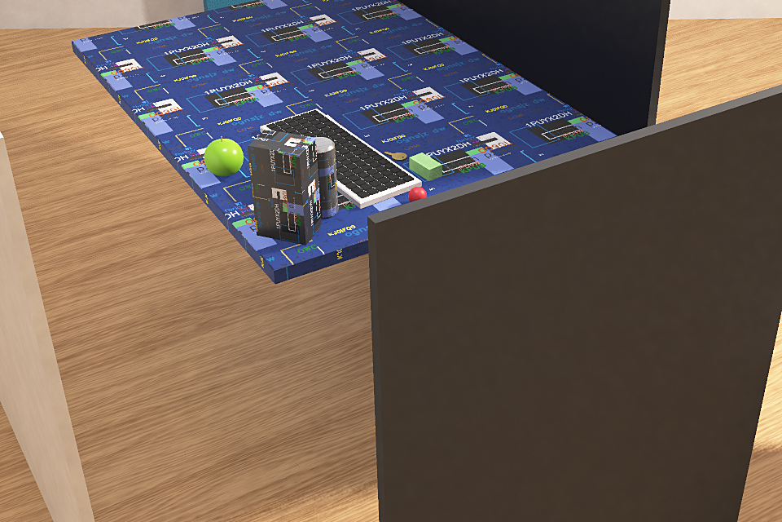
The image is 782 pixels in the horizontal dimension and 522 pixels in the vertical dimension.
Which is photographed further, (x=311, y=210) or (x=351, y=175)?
(x=351, y=175)

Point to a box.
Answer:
(285, 186)

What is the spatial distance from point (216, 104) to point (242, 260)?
88.8 centimetres

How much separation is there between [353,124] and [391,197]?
29.4 cm

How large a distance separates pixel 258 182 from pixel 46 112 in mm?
2346

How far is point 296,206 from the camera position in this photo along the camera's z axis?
183.5 cm

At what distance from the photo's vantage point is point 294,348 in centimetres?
281.3

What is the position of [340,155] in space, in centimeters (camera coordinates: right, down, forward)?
(-9.4, -19.4, 209.3)

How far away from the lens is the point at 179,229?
10.778ft

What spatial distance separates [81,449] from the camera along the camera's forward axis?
252.9cm

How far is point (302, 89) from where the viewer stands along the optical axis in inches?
93.24

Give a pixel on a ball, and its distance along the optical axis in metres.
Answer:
(416, 194), 1.950 metres

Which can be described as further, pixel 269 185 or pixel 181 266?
pixel 181 266

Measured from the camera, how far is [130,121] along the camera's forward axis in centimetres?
386.3

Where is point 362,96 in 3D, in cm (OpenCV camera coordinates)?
(-5.8, -33.7, 233.3)

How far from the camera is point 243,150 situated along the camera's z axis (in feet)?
7.057

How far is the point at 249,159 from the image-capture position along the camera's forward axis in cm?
182.0

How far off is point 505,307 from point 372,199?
0.464 meters
